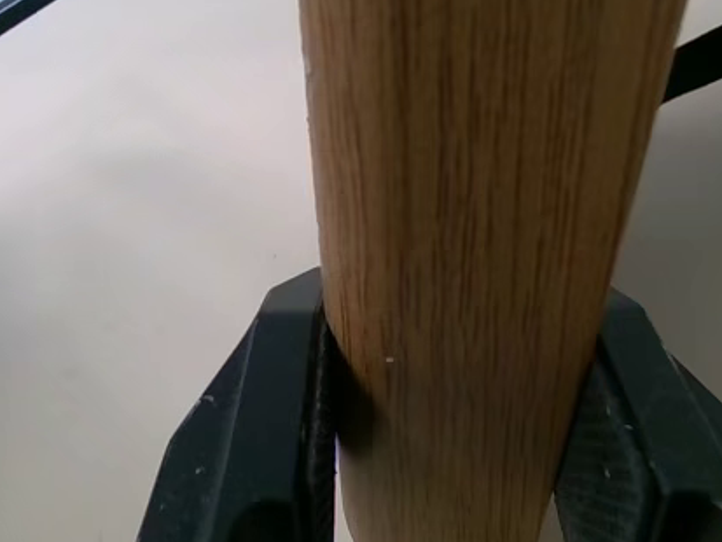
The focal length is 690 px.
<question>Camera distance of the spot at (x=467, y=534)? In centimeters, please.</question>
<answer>Roughly 9.0 cm from the viewpoint.</answer>
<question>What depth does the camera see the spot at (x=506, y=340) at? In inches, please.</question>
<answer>About 2.6 in.</answer>
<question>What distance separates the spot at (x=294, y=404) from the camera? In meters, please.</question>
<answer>Close to 0.061 m.</answer>
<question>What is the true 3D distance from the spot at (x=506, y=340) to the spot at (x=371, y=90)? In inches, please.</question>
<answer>About 1.1 in apart.</answer>
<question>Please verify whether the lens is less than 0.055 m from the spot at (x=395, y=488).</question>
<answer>no</answer>
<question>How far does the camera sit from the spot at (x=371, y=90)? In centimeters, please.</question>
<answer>About 5.5 cm from the camera.</answer>
